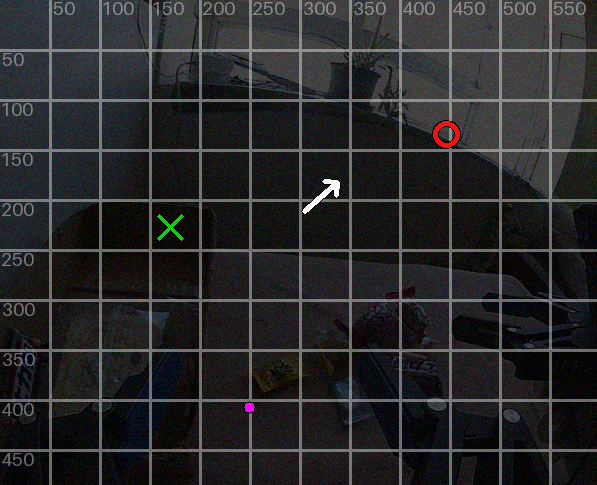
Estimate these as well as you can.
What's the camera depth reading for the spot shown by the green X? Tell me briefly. I'd estimate 30.0 cm.
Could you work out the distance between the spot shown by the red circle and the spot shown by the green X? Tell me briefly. About 170.2 cm, straight-line.
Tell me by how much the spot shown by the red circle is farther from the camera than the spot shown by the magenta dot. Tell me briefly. The spot shown by the red circle is 128.9 cm farther back.
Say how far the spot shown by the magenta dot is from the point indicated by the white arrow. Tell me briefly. They're about 66.5 cm apart.
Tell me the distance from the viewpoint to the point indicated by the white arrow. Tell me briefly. About 76.7 cm from the camera.
